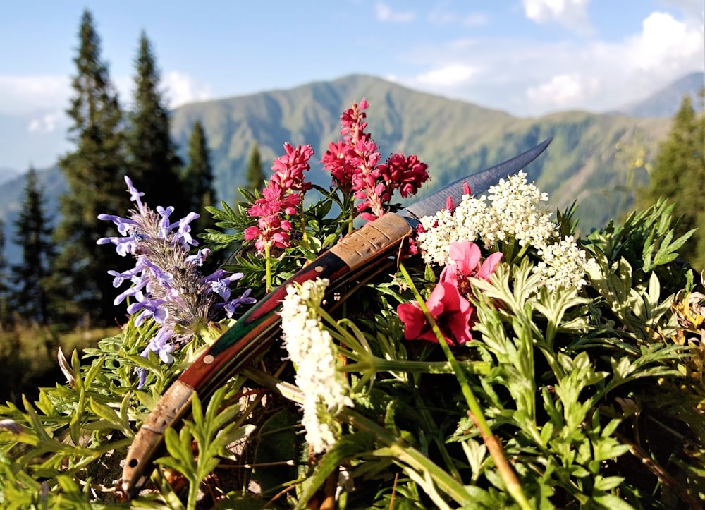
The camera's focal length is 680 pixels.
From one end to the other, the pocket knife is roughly 18.9 centimetres.
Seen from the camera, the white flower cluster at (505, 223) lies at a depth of 26.5 centimetres.
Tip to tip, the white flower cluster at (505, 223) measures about 6.9 centimetres.
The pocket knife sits 23.3 centimetres from the camera.
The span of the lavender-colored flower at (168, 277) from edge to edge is 4.1 centimetres.
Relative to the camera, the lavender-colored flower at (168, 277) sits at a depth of 25.4 centimetres.
